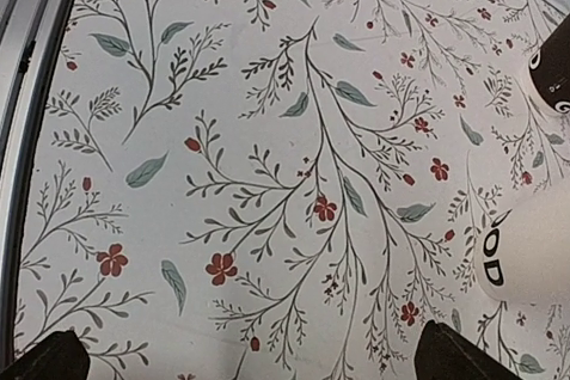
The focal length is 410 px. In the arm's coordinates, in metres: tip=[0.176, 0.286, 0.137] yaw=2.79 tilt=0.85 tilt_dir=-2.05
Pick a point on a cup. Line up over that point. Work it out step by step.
Cup: pixel (534, 257)
Going straight down, the gripper lands at: (214, 331)
Error right in the image ≈ 0.173 m
Error up in the image ≈ 0.023 m
Image right, in the arm's axes = (cos(yaw), sin(yaw)) = (cos(2.79), sin(2.79)) = (-0.939, 0.344)
Image up, in the arm's axes = (-sin(yaw), cos(yaw)) = (-0.344, -0.939)
Move = error right × image right + error up × image up = 0.173 × (-0.939, 0.344) + 0.023 × (-0.344, -0.939) = (-0.170, 0.038) m
Goal = tip + move = (0.176, 0.286) + (-0.170, 0.038) = (0.006, 0.324) m
Length of the move = √((-0.170)² + 0.038²) = 0.174 m
Already lined up (within 0.02 m)? 0.174 ≥ 0.02, so no
